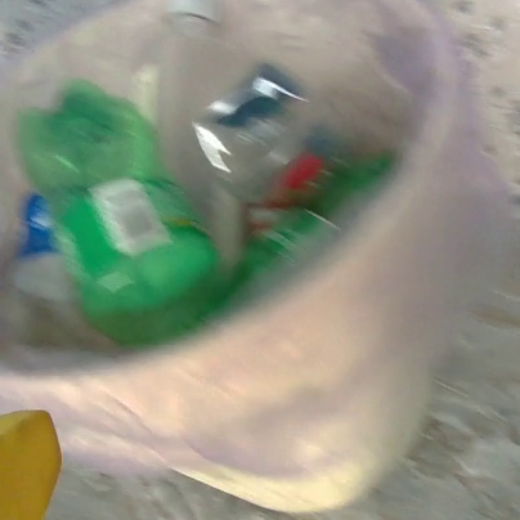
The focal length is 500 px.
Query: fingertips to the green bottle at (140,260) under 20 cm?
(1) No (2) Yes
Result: 2
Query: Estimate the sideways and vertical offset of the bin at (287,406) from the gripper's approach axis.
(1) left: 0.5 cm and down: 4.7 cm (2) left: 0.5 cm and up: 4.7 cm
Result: 1
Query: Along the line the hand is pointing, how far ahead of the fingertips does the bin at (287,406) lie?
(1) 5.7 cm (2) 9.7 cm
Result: 1
